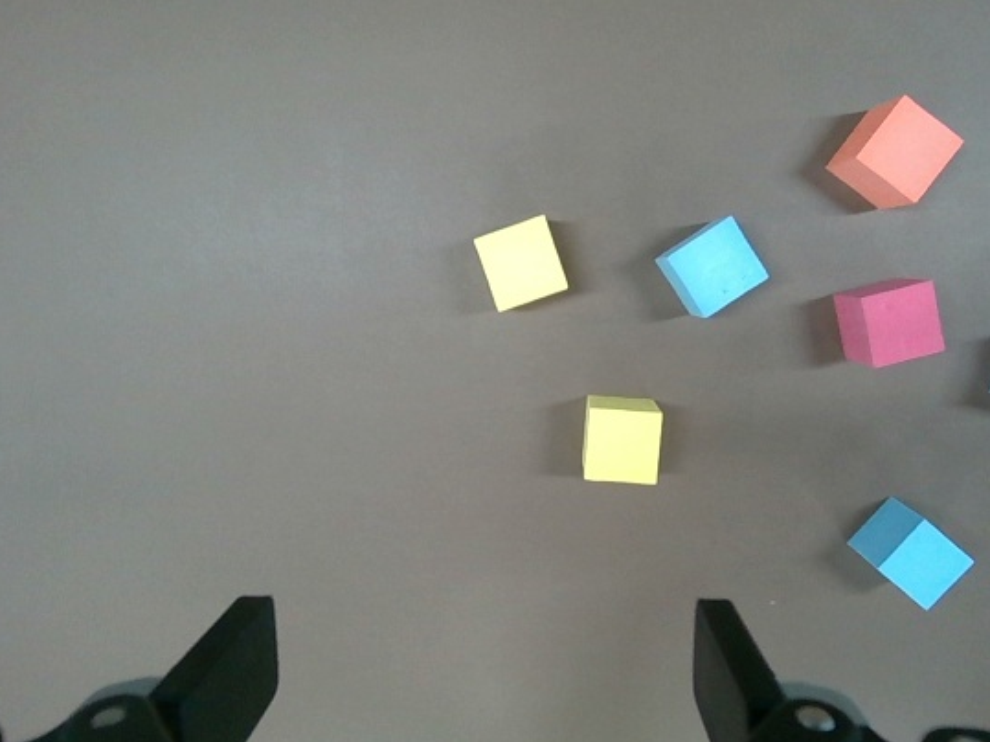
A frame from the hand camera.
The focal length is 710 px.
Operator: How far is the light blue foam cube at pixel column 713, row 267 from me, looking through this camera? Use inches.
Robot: 22.5 inches.
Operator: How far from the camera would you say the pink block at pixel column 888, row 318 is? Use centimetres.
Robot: 57.7 centimetres.
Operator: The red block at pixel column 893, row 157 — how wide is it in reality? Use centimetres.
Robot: 7.4 centimetres.
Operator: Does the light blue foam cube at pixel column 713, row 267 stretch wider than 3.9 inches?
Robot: No.
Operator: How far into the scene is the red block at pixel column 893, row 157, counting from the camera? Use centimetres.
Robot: 55.8 centimetres.
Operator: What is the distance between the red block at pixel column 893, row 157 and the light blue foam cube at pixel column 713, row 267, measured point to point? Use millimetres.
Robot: 164 millimetres.
